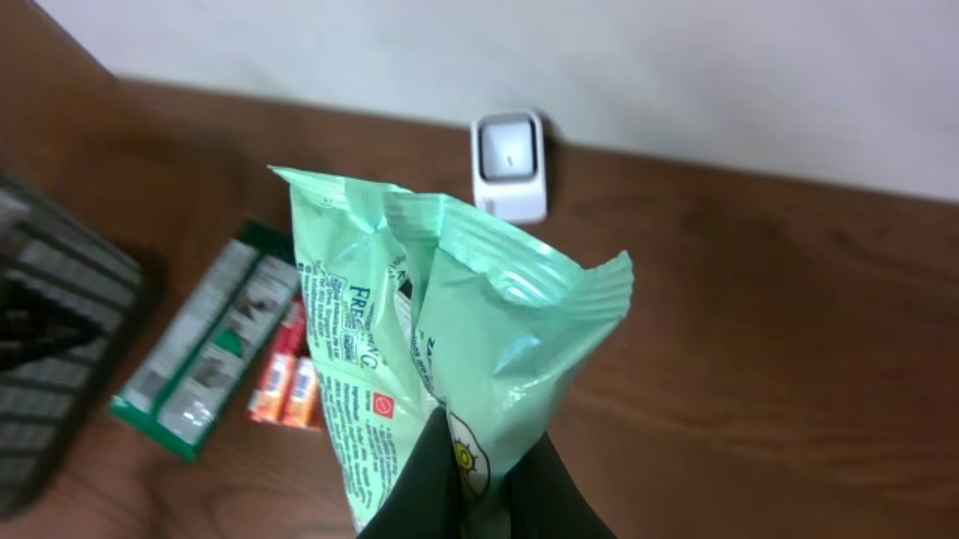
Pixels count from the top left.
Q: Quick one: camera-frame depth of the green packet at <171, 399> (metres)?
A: about 0.59 m
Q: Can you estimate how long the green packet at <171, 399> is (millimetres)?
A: about 295 mm
